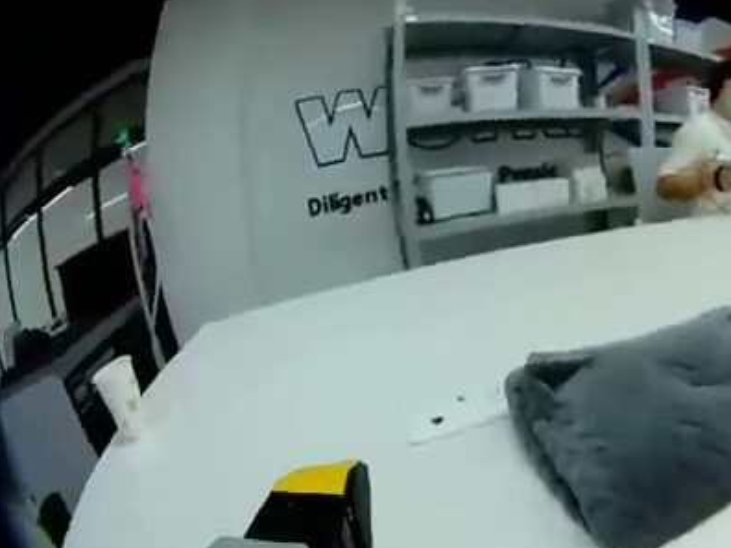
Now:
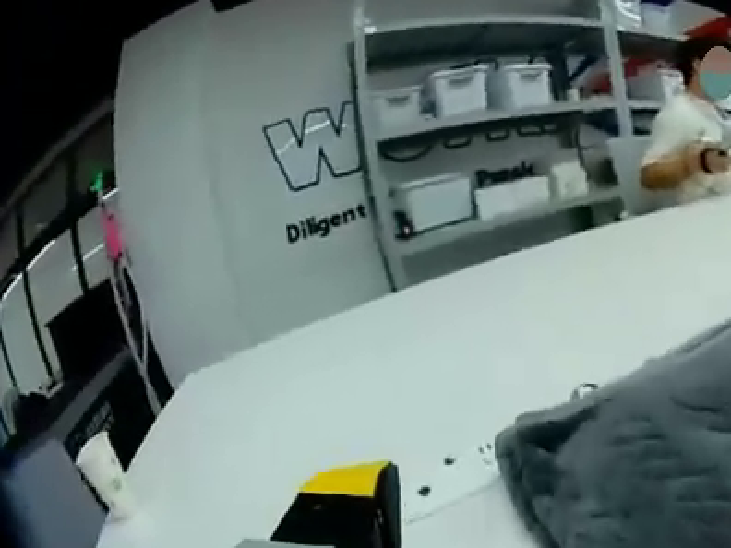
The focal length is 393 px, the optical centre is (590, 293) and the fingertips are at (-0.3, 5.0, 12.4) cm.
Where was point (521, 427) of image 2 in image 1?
[530, 364]
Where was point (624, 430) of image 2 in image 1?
[614, 376]
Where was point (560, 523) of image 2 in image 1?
[554, 441]
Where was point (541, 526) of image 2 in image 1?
[538, 443]
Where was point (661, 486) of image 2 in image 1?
[641, 418]
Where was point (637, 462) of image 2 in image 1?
[623, 400]
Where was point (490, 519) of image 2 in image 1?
[492, 444]
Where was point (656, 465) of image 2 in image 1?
[638, 403]
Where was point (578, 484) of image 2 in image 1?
[572, 413]
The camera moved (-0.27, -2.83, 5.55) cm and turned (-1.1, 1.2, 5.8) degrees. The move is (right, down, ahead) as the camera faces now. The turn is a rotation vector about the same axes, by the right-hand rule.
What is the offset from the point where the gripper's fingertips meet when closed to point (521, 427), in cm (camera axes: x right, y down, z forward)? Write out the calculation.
Same point in image 1: (530, 364)
Lens distortion: too large to triangulate
Depth by eye: about 21.1 cm
Right of the camera: about -3.9 cm
Down from the camera: about 7.5 cm
From the fingertips = (right, down, depth) - fingertips = (-3.9, 7.5, 21.1) - (-0.3, 5.0, 12.4) = (-3.6, 2.5, 8.7) cm
Would closing now pinch that exact spot? no
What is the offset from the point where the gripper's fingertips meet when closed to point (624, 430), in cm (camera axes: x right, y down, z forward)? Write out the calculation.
Same point in image 1: (614, 376)
Lens distortion: too large to triangulate
Depth by eye: about 21.7 cm
Right of the camera: about 2.0 cm
Down from the camera: about 7.9 cm
From the fingertips = (right, down, depth) - fingertips = (2.0, 7.9, 21.7) - (-0.3, 5.0, 12.4) = (2.3, 2.9, 9.3) cm
Would closing now pinch that exact spot? no
